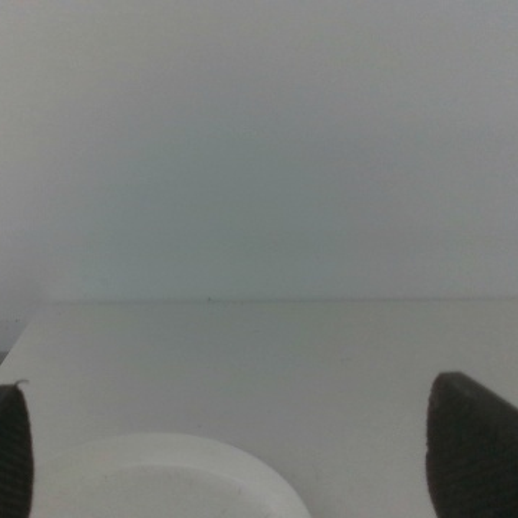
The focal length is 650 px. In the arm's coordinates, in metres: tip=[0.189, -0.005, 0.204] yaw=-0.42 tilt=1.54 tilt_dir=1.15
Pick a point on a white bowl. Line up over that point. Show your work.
White bowl: at (167, 482)
Where the gripper would land: below the picture
Gap right in the picture ≈ -0.029 m
Gap up in the picture ≈ 0.226 m
Picture right, in the arm's axes = (cos(yaw), sin(yaw)) = (cos(-0.42), sin(-0.42)) = (0.913, -0.408)
Picture up, in the arm's axes = (-sin(yaw), cos(yaw)) = (0.408, 0.913)
Move = gap right × picture right + gap up × picture up = -0.029 × (0.913, -0.408) + 0.226 × (0.408, 0.913) = (0.066, 0.218) m
Target = tip + move = (0.189, -0.005) + (0.066, 0.218) = (0.255, 0.213) m
Distance to move = √(0.066² + 0.218²) = 0.228 m
Already lined up (within 0.02 m)? 0.228 ≥ 0.02, so no
